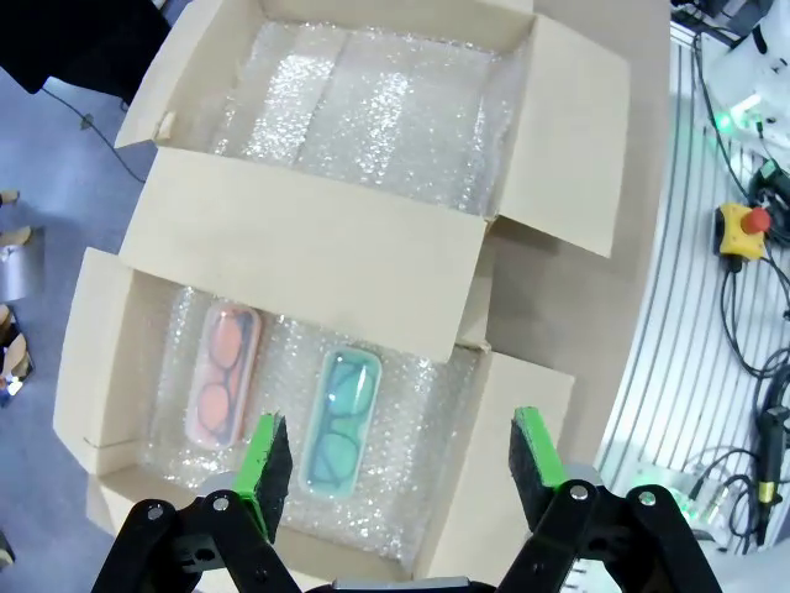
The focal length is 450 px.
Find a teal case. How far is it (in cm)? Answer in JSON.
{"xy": [347, 394], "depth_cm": 43.6}
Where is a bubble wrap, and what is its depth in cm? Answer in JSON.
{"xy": [424, 400], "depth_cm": 46.6}
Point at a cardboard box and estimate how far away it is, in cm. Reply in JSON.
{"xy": [300, 221], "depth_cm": 40.5}
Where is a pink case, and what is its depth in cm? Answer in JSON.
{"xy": [231, 328], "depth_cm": 48.8}
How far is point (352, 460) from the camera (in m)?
0.438
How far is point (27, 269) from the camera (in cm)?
148.9
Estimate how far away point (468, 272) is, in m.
0.391
